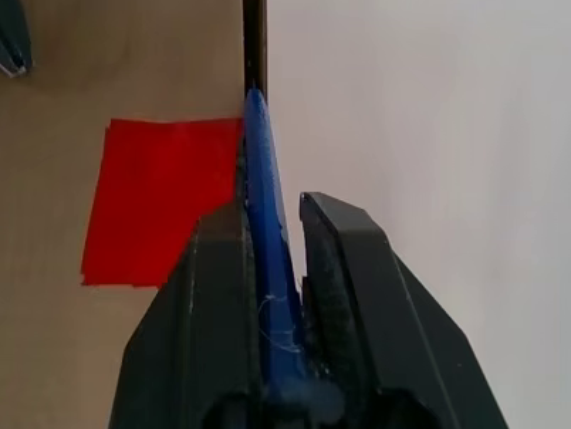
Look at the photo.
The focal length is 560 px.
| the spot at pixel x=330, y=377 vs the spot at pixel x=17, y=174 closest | The spot at pixel x=330, y=377. |
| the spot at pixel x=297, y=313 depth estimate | 2.9 in. |
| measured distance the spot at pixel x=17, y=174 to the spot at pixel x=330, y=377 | 3.7 in. |
